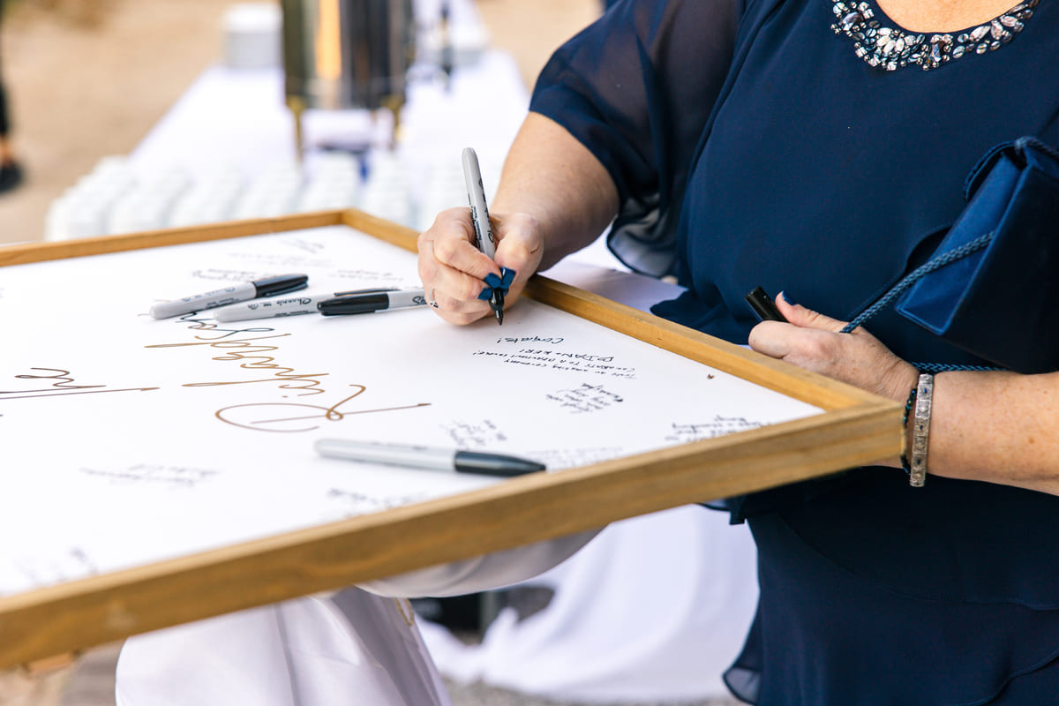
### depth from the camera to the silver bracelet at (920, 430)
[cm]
Maybe 95.2 centimeters.

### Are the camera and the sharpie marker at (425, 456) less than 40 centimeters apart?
no

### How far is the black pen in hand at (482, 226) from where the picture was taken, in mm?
Maybe 1075 millimeters.

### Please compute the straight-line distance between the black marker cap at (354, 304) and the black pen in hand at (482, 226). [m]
About 0.106 meters, straight-line.

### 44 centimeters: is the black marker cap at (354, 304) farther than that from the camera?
yes

